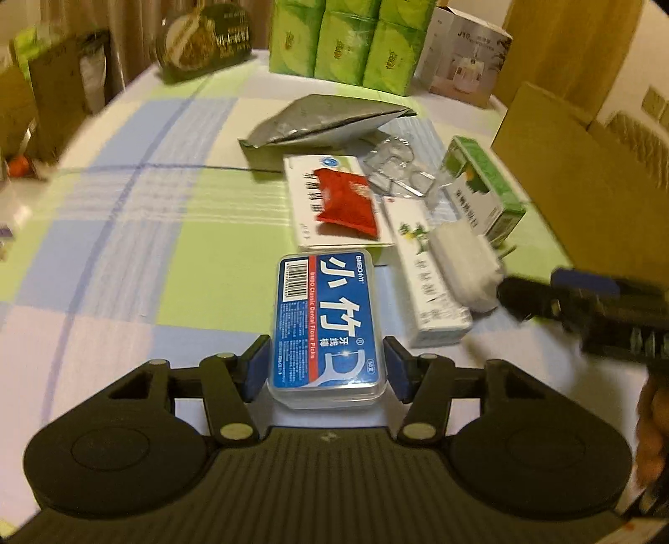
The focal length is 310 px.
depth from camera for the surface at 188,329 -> 7.2 inches
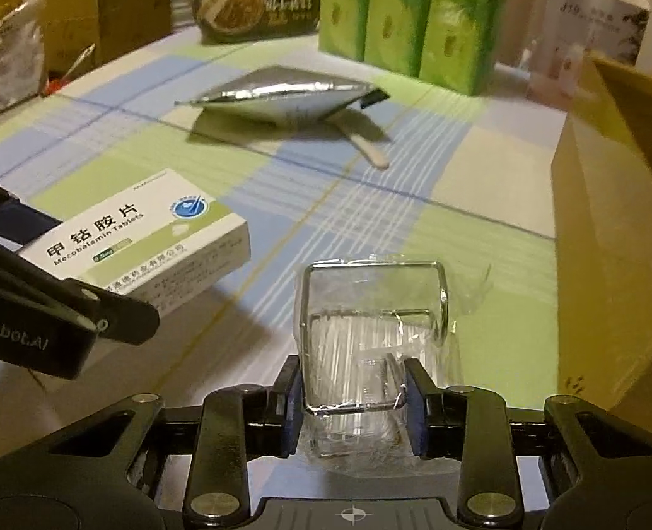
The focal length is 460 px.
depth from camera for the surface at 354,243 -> 13.0 inches
